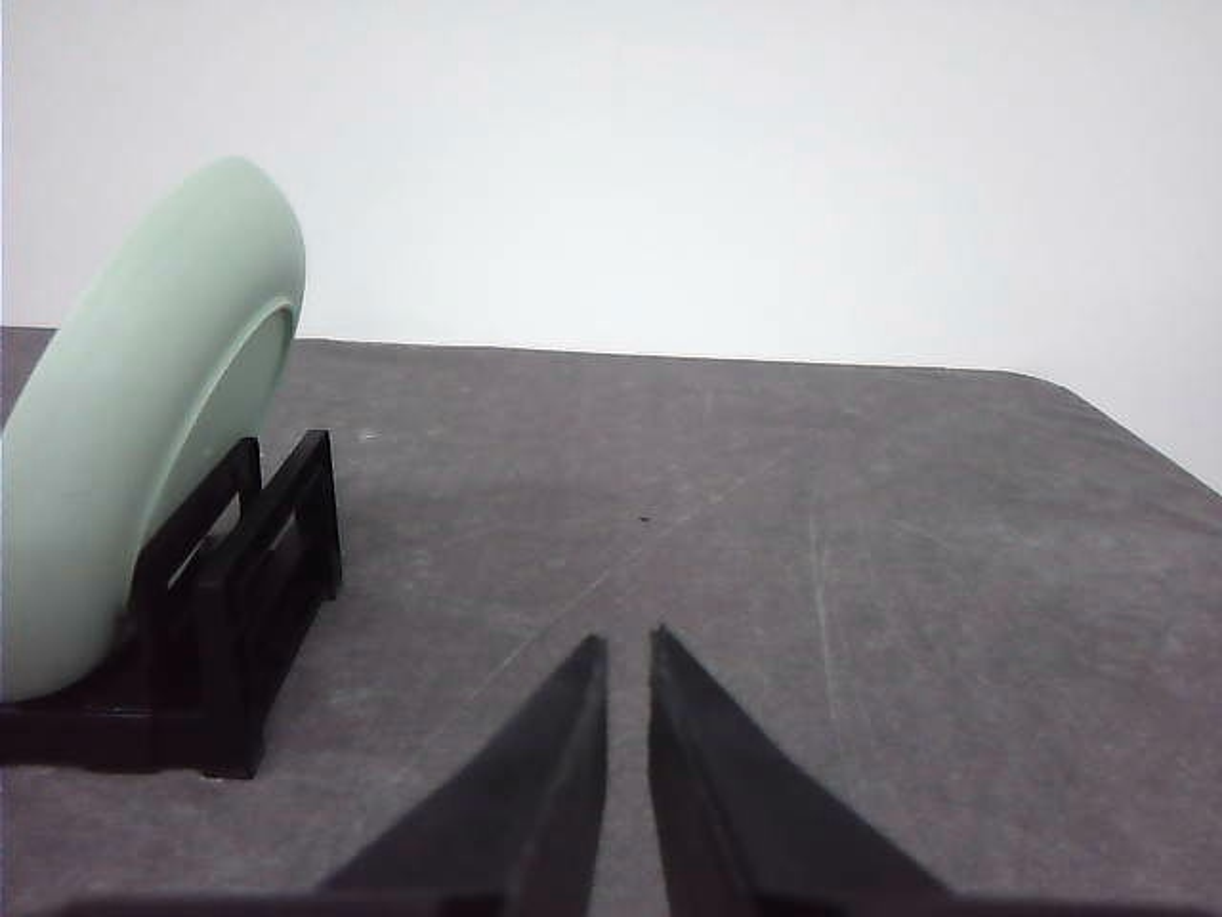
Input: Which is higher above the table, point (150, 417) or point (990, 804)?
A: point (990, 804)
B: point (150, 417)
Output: B: point (150, 417)
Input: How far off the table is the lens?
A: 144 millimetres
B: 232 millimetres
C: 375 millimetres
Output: B: 232 millimetres
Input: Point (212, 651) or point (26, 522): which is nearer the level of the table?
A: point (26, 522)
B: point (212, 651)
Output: B: point (212, 651)
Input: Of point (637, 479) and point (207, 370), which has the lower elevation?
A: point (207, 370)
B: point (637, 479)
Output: B: point (637, 479)
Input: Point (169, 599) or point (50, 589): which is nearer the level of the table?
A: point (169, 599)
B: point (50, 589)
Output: A: point (169, 599)
